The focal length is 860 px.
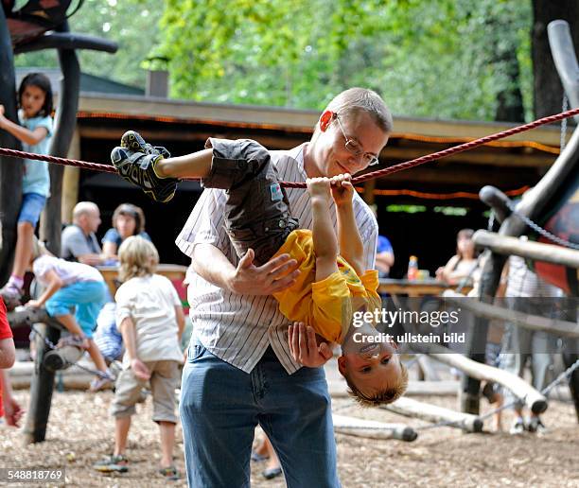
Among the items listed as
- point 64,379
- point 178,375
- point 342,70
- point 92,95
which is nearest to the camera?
point 178,375

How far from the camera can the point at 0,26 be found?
4.82 meters

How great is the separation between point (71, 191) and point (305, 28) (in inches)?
497

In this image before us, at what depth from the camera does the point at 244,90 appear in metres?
29.8

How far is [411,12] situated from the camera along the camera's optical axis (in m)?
19.7

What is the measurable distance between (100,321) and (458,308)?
10.1 ft

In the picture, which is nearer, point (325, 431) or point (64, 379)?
point (325, 431)

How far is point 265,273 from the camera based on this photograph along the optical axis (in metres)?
2.08

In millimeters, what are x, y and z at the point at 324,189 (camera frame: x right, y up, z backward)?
(87, 137, -2164)

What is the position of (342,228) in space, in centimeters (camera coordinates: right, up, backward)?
(14, 4, -228)

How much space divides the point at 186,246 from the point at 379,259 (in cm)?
763

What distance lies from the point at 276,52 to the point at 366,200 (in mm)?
6100

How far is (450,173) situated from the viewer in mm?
13727

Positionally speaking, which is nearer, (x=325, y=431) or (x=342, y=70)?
(x=325, y=431)

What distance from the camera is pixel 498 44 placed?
21.4 metres

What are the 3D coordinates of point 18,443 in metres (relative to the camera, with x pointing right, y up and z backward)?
(-1.86, -1.37, -5.92)

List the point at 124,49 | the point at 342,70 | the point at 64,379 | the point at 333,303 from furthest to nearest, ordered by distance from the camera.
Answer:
the point at 124,49 → the point at 342,70 → the point at 64,379 → the point at 333,303

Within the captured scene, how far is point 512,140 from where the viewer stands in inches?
459

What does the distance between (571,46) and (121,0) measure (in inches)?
1243

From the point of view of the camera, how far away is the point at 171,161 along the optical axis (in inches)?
84.8

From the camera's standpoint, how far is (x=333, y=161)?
2281mm

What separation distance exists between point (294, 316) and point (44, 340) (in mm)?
4154

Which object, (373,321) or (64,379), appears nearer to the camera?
(373,321)
